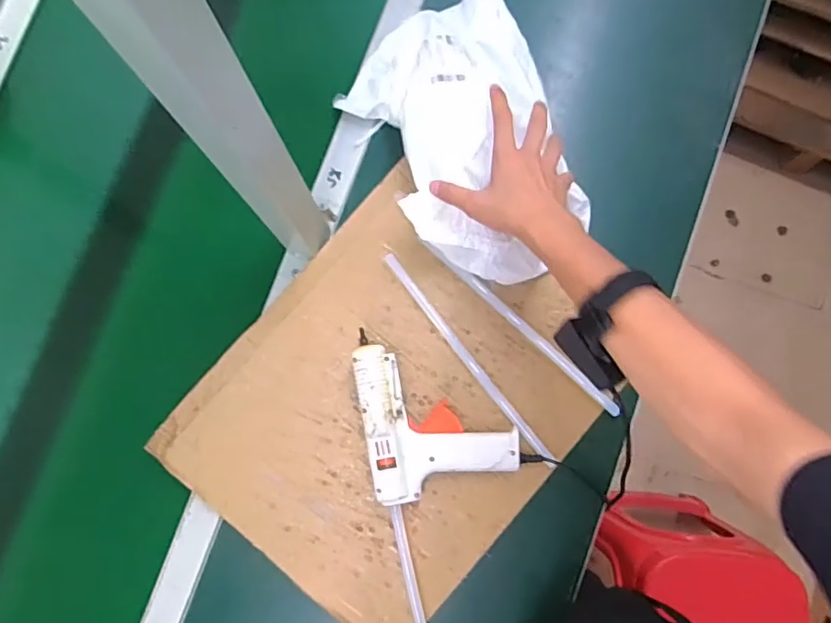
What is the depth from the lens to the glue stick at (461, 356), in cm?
62.3
